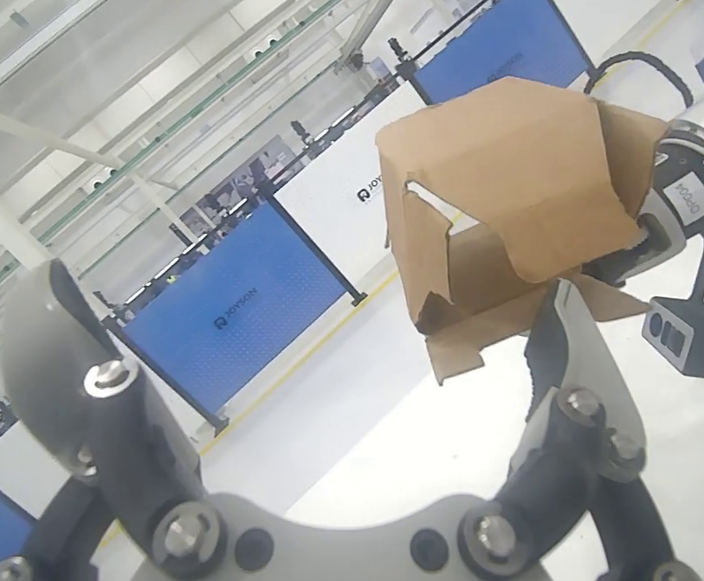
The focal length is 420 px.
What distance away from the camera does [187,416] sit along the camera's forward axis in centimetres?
329.0

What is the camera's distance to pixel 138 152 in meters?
5.028

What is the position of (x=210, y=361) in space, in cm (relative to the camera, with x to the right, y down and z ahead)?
(-110.7, 55.5, 326.6)

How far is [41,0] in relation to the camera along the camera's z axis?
3485 mm

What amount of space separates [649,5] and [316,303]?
3.890 m

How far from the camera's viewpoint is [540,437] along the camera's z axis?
80mm

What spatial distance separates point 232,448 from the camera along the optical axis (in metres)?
2.827

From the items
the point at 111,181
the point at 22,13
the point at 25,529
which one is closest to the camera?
the point at 25,529

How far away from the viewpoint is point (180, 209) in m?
5.159

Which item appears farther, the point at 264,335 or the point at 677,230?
the point at 264,335

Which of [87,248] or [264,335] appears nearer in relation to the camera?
[264,335]

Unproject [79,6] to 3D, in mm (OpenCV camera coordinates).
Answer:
(-2632, -2723, 3632)

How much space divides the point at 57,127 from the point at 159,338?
10.677ft

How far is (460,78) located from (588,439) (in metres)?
3.567

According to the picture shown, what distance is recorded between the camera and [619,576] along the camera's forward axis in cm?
7.1

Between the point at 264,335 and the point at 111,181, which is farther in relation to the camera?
the point at 111,181

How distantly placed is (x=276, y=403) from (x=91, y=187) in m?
3.952

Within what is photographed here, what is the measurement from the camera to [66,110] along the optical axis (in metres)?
4.503

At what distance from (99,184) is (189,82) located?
169.4 centimetres

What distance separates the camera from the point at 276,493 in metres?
2.049

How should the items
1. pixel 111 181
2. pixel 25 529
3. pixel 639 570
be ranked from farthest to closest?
pixel 111 181 → pixel 25 529 → pixel 639 570

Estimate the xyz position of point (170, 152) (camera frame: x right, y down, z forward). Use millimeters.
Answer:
(-2334, -1762, 5143)

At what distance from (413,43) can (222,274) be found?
164.75 inches
